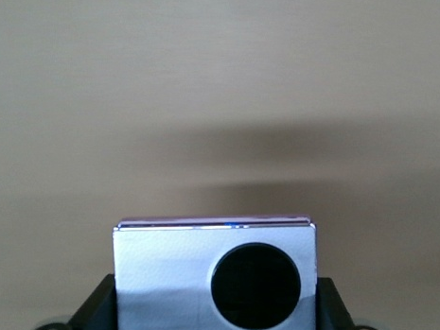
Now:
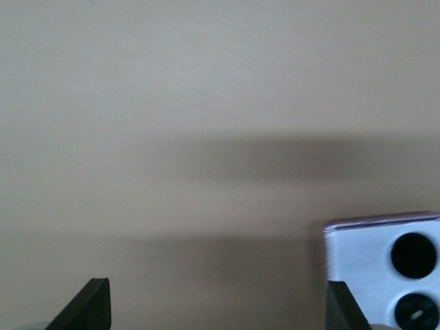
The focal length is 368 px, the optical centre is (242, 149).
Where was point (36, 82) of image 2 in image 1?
[164, 6]
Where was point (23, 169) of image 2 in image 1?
[153, 93]
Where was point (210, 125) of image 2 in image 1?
[334, 35]
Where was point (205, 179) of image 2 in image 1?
[331, 88]
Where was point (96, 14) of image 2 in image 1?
out of view
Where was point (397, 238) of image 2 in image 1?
moved
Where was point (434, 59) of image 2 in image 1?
out of view
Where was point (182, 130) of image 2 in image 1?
[308, 42]
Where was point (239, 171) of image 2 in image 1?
[363, 78]
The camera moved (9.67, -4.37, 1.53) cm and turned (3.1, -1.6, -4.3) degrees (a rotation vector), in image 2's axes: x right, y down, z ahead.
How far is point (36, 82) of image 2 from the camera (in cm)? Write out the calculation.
Same point in image 1: (164, 6)
Lens distortion: small
Corrected for the turn = (164, 6) rotated by (-3.1, 1.6, 4.3) degrees = (186, 24)
Disparity in x = 186 − 36 = 150 px
Pixels from centre = 186 − 242 = -56 px
Depth = (focal length × move right − pixels from centre × move ahead) / disparity = (368 × 9.67 − (-56) × 1.53) / 150 = (3558.56 − (-85.68)) / 150 = 3644.24 / 150 = 24.3 cm
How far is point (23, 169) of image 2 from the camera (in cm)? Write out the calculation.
Same point in image 1: (153, 93)
Lens distortion: small
Corrected for the turn = (153, 93) rotated by (-3.1, 1.6, 4.3) degrees = (168, 107)
Disparity in x = 168 − 23 = 145 px
Pixels from centre = 168 − 242 = -74 px
Depth = (focal length × move right − pixels from centre × move ahead) / disparity = (368 × 9.67 − (-74) × 1.53) / 145 = (3558.56 − (-113.22)) / 145 = 3671.78 / 145 = 25.3 cm
